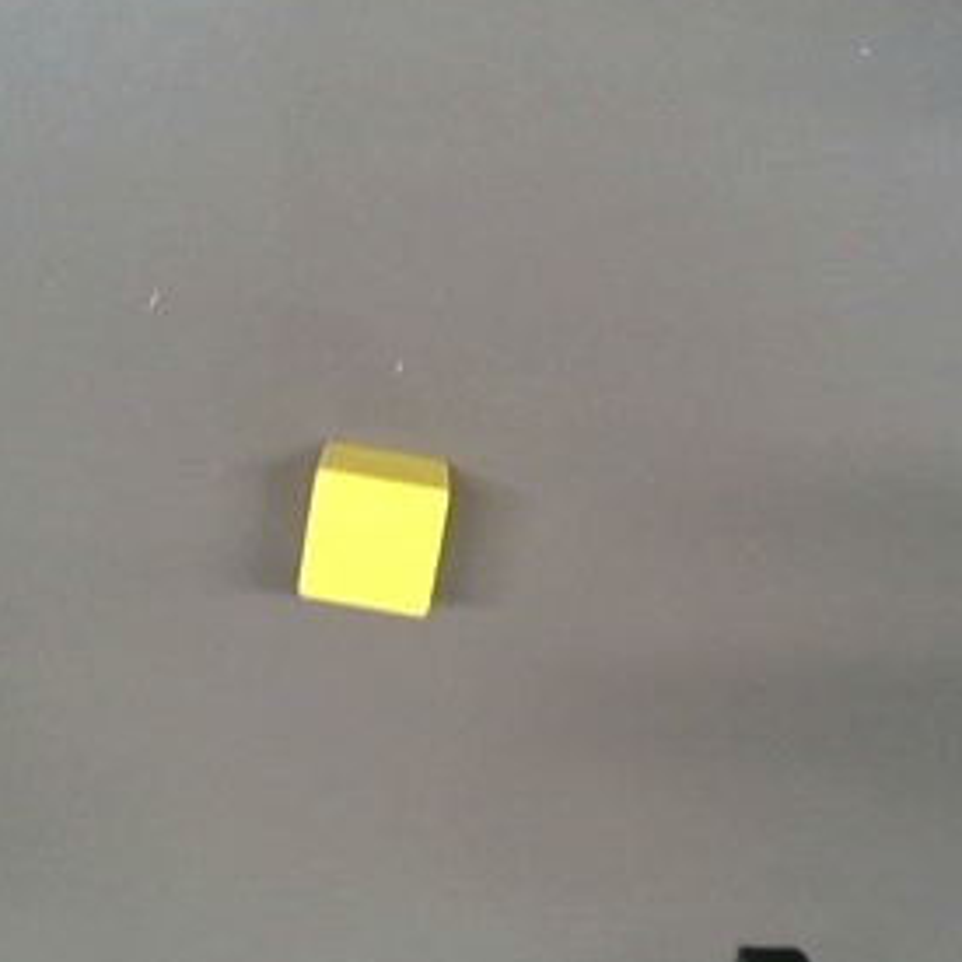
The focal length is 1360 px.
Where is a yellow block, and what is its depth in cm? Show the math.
Position in the image: (379, 501)
Edge pixels: (310, 519), (441, 540)
Span in pixels = sqrt((441 - 310)^2 + (540 - 519)^2) = 133 px
Physical span: about 4.9 cm
Depth = focal length * physical span / span in pixels = 1360 * 4.9 / 133 = 50.1 cm
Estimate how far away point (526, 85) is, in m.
0.507
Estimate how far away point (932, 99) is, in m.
0.508
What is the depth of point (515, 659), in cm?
56.2
